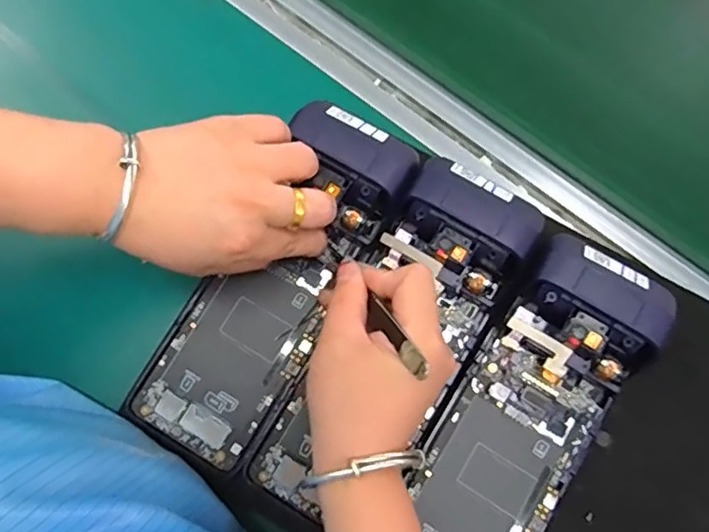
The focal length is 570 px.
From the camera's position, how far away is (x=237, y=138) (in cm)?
29.9

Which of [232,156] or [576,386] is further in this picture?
[576,386]

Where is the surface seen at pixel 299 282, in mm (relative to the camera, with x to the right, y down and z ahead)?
(-35, 11, 362)

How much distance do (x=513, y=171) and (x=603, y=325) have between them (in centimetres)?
14.1

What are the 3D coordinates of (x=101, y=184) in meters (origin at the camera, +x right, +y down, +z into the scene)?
(-0.122, -0.039, 0.278)

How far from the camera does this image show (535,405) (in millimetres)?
342

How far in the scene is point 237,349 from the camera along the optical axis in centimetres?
35.5

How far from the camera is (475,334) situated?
0.35 m

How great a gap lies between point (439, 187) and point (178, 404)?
203mm

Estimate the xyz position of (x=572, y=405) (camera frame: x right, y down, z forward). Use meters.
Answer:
(0.130, 0.083, 0.343)

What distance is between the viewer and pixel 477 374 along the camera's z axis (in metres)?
0.35

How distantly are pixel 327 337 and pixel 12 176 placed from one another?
161 mm

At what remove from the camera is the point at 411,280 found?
0.973ft

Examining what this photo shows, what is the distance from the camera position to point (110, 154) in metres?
0.28

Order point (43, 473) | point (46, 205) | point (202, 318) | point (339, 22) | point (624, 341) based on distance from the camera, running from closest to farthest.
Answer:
point (43, 473) < point (46, 205) < point (624, 341) < point (202, 318) < point (339, 22)

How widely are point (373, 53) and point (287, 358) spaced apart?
0.787 ft

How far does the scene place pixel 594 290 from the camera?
0.32 m

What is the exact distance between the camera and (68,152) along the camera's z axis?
26.4 cm

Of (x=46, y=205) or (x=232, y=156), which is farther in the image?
(x=232, y=156)

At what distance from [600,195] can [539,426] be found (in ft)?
0.56

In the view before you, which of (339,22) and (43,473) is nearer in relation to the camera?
(43,473)

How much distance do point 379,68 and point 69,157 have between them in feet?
0.81

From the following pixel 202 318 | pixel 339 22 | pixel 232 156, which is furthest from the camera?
pixel 339 22
